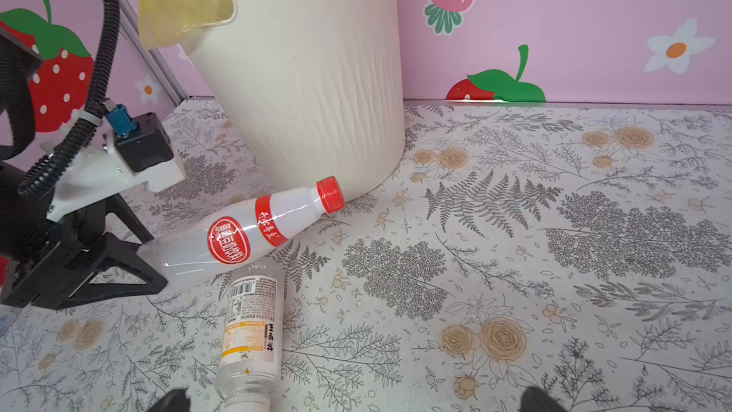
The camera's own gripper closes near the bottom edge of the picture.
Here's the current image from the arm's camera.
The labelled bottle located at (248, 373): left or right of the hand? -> Left.
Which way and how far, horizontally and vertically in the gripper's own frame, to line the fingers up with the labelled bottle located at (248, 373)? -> 89 mm to the left / 157 mm down.
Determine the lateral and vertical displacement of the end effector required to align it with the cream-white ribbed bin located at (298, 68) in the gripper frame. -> 48 mm to the left / 61 mm up.
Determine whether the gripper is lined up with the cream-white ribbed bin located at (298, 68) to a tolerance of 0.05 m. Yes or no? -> No.
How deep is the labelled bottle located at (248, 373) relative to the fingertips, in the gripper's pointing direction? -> 143 mm.
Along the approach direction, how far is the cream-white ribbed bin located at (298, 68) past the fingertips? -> 279 mm.
